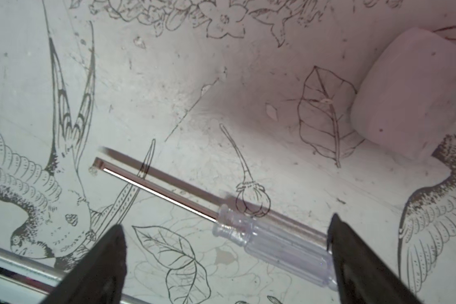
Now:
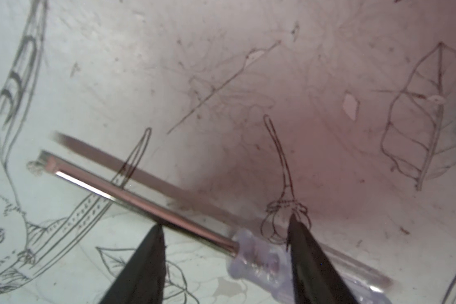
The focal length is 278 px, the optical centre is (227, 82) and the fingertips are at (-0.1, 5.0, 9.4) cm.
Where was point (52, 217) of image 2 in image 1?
[104, 204]
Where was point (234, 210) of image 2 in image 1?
[215, 192]
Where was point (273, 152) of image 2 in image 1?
[231, 147]
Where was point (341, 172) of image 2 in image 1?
[279, 158]
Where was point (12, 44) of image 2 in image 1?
[79, 99]
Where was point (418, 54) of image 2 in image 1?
[303, 75]
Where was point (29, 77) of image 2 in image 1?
[88, 116]
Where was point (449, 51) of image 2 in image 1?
[322, 70]
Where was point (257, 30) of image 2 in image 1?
[204, 74]
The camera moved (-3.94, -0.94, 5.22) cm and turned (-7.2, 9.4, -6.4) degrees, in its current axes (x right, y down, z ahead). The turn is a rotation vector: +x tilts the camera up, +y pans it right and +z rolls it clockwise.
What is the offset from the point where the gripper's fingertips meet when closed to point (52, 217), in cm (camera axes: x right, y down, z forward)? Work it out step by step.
In image 1: (104, 204)
Lens distortion: small
With the camera's turn undone = (104, 204) rotated by (7.2, -9.4, 6.4) degrees = (40, 156)
Disparity in y = 156 - 217 = -61 px
Pixels from centre = 156 - 82 = 74 px
Depth = (focal length * move down - pixels from centre * move ahead) / disparity = (278 * (-0.94) - 74 * 5.22) / (-61) = (-261.32 - 386.28) / (-61) = -647.6 / (-61) = 10.6 cm
Right of the camera: about -6.7 cm
Down from the camera: about 4.8 cm
Offset = (right, down, depth) - fingertips = (-6.7, 4.8, 10.6) - (-0.1, 5.0, 9.4) = (-6.6, -0.2, 1.2) cm
Is that point where the fingertips would close? no
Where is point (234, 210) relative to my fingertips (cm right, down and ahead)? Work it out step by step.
In image 1: (215, 192)
Lens distortion: small
With the camera's turn undone = (215, 192) rotated by (7.2, -9.4, 6.4) degrees = (160, 151)
Disparity in x = 160 - 234 = -74 px
Pixels from centre = 160 - 227 = -67 px
Depth = (focal length * move right - pixels from centre * move ahead) / disparity = (278 * (-3.94) - (-67) * 5.22) / (-74) = (-1095.32 - (-349.74)) / (-74) = -745.58 / (-74) = 10.1 cm
Right of the camera: about 0.2 cm
Down from the camera: about 4.4 cm
Offset = (right, down, depth) - fingertips = (0.2, 4.4, 10.1) - (-0.1, 5.0, 9.4) = (0.3, -0.6, 0.7) cm
Is that point where the fingertips would close? maybe
